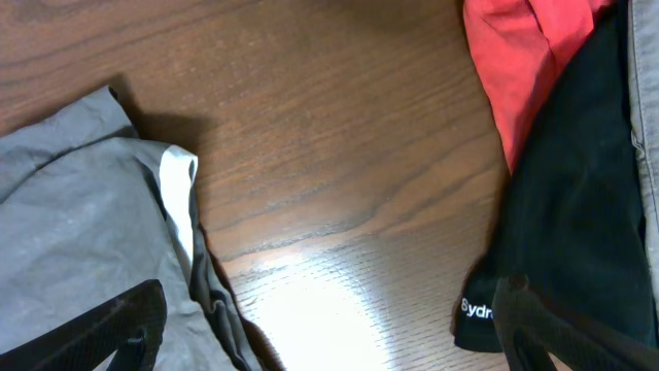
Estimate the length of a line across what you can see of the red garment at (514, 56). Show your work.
True size ≈ 7.2 cm
Endpoints: (465, 27), (554, 80)
Apparent size = √((554 - 465)² + (80 - 27)²) = 104 px
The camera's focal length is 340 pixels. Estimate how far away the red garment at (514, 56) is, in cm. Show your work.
Distance = focal length · true size / apparent size = 340 · 7.2 / 104 = 23.5 cm
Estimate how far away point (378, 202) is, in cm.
25.2
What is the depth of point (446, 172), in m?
0.248
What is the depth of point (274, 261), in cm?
26.1
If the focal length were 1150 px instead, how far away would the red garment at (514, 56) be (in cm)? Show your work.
Distance = focal length · true size / apparent size = 1150 · 7.2 / 104 = 79.6 cm
